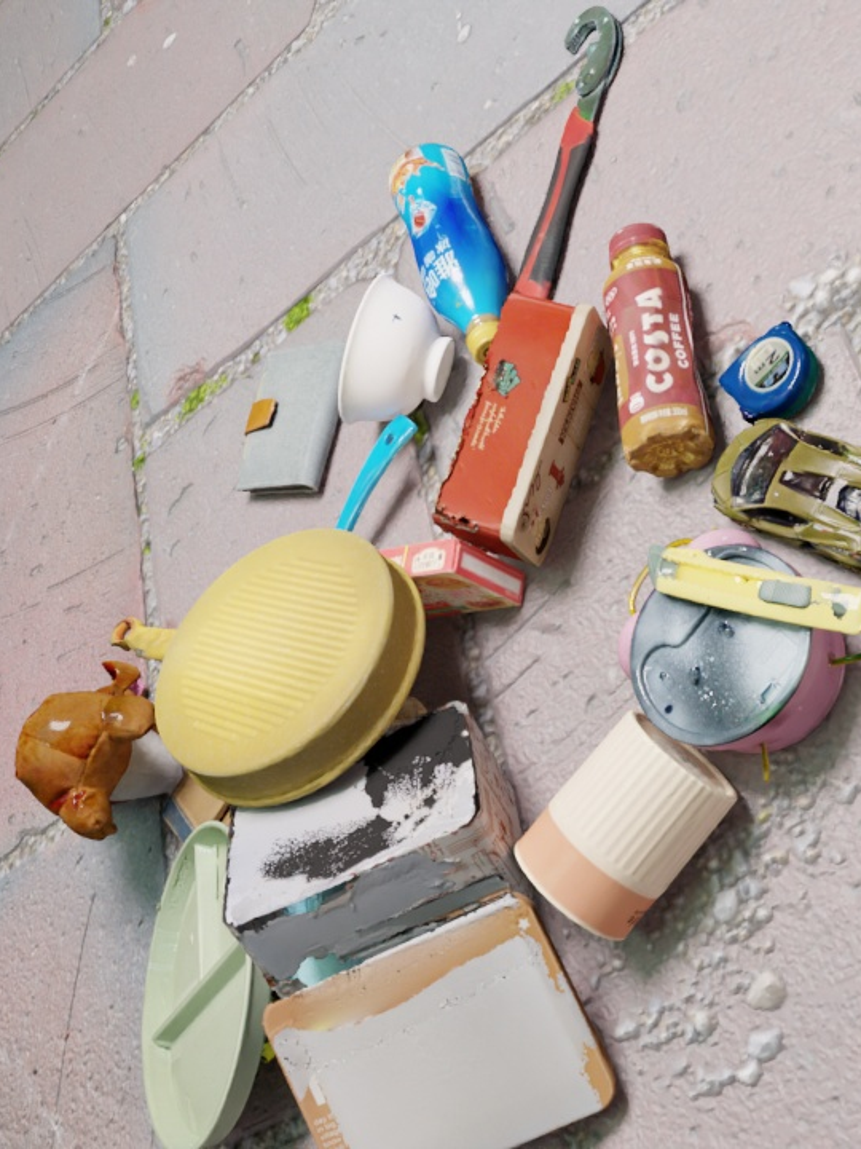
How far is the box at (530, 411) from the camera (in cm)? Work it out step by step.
Edge pixels: (579, 304), (492, 552)
Physical size: about 17.7 cm
Size in pixels = sqrt((579 - 492)^2 + (552 - 304)^2) = 263 px
Focal length: about 1460 px
Depth = focal length * physical size / size in pixels = 1460 * 17.7 / 263 = 98.3 cm
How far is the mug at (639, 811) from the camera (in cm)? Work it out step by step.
Edge pixels: (691, 747), (556, 910)
Physical size: about 12.3 cm
Size in pixels = sqrt((691 - 556)^2 + (910 - 747)^2) = 212 px
Depth = focal length * physical size / size in pixels = 1460 * 12.3 / 212 = 84.7 cm
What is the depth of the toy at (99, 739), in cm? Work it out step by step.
Edge pixels: (15, 775), (142, 681)
Physical size: about 12.8 cm
Size in pixels = sqrt((142 - 15)^2 + (775 - 681)^2) = 158 px
Depth = focal length * physical size / size in pixels = 1460 * 12.8 / 158 = 118.3 cm
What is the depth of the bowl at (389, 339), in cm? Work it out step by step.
Edge pixels: (383, 273), (383, 422)
Physical size: about 11.3 cm
Size in pixels = 422 - 273 = 149 px
Depth = focal length * physical size / size in pixels = 1460 * 11.3 / 149 = 110.7 cm
